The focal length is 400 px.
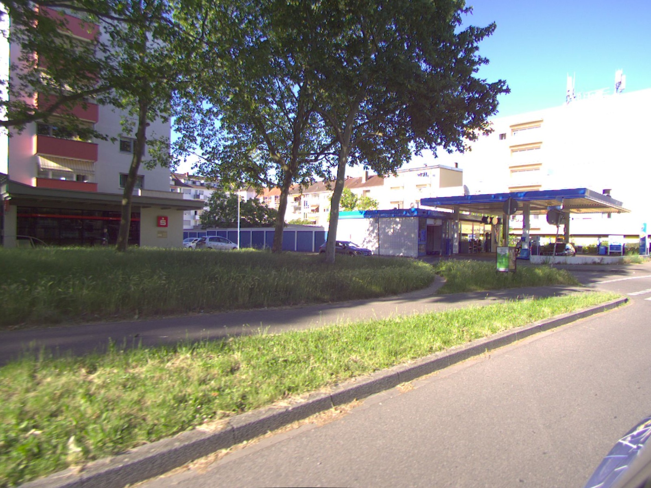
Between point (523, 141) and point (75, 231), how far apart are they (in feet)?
195

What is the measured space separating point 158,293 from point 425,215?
31.2 meters

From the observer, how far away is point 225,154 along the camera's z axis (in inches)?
970

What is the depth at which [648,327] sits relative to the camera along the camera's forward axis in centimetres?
753

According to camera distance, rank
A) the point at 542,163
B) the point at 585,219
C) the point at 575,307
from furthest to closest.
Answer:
the point at 542,163 → the point at 585,219 → the point at 575,307

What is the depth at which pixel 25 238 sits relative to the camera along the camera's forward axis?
2402 cm

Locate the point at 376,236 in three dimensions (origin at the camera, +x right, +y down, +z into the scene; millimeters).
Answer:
(4772, -640, 38419)

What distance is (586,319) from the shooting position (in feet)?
26.8

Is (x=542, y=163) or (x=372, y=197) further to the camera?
(x=372, y=197)

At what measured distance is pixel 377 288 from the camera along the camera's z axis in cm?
1041

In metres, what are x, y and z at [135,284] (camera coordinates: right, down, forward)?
(-3.67, 0.76, 7.65)

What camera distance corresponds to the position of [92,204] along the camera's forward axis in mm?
27620

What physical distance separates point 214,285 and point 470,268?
983 centimetres

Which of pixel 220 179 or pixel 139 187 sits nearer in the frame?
pixel 220 179

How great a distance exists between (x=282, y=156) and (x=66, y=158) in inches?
597

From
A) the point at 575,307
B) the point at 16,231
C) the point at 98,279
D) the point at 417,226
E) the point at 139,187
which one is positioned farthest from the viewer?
the point at 417,226

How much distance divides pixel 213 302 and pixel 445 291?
21.0 ft

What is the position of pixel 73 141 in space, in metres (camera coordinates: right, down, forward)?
(-17.50, -6.86, 27.17)

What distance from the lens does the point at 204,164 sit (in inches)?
939

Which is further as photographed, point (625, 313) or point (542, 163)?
point (542, 163)

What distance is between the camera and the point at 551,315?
7.70m

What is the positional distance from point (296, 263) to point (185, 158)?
14.8 meters

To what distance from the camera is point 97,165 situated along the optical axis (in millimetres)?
29594
